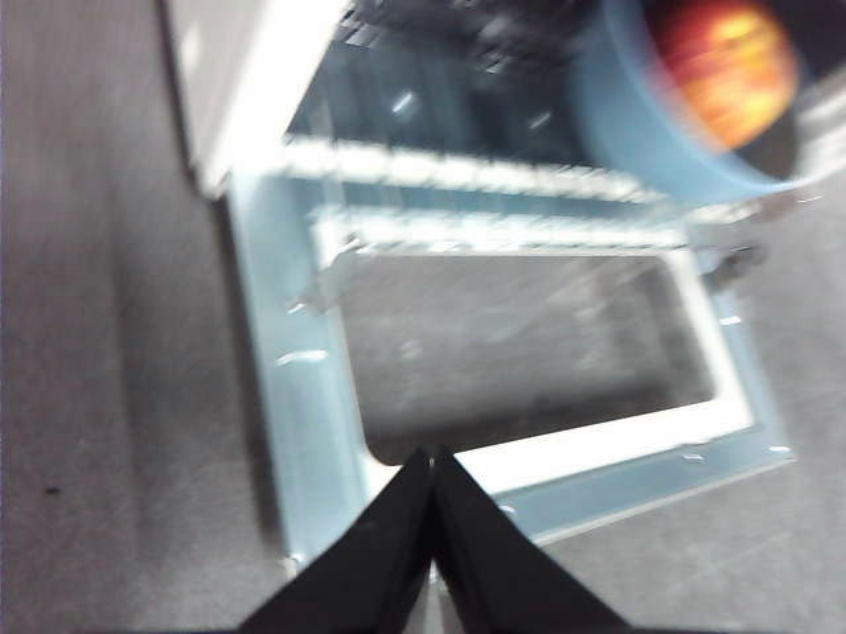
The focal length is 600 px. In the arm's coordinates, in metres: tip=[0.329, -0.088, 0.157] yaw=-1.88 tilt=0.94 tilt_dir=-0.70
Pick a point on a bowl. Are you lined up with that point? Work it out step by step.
Bowl: at (633, 131)
Where the gripper would land if lowered straight down: (302, 527)
Offset right in the picture ~ 0.115 m
Offset up in the picture ~ 0.166 m
Picture right, in the arm's axes = (cos(yaw), sin(yaw)) = (cos(-1.88), sin(-1.88)) = (-0.304, -0.953)
Picture up, in the arm's axes = (-sin(yaw), cos(yaw)) = (0.953, -0.304)
Move = offset right * picture right + offset up * picture up = 0.115 * (-0.304, -0.953) + 0.166 * (0.953, -0.304) = (0.123, -0.160) m
New position = tip + move = (0.329, -0.088) + (0.123, -0.160) = (0.452, -0.248) m
Length of the move = sqrt(0.123**2 + (-0.160)**2) = 0.202 m
Lined up (within 0.02 m)? 0.202 >= 0.02, so no
